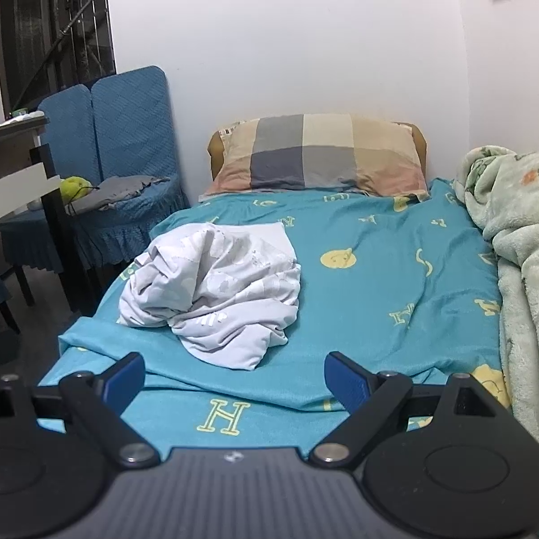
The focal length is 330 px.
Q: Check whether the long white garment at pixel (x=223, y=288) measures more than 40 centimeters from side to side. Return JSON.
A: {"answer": false}
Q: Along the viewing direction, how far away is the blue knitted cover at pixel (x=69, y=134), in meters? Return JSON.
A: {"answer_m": 1.303}
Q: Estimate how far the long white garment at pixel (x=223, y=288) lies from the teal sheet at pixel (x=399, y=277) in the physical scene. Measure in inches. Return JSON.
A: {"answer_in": 12.1}
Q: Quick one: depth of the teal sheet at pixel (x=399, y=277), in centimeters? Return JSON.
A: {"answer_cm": 51.7}
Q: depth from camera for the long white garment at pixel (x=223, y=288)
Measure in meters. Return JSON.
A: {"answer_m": 0.427}
